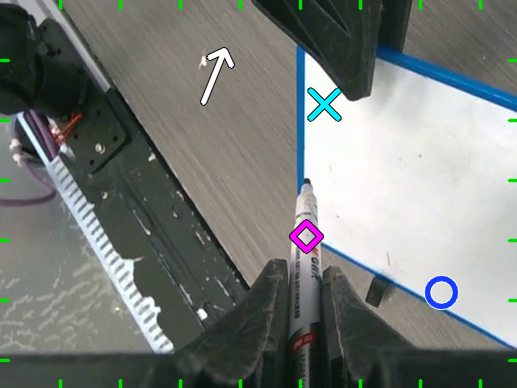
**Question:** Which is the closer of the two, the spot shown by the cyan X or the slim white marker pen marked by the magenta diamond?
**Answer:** the slim white marker pen marked by the magenta diamond

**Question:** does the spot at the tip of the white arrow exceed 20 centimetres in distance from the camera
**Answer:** yep

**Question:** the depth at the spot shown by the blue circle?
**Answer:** 35.4 centimetres

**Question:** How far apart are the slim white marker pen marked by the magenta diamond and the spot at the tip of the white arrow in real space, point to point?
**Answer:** 39.1 centimetres

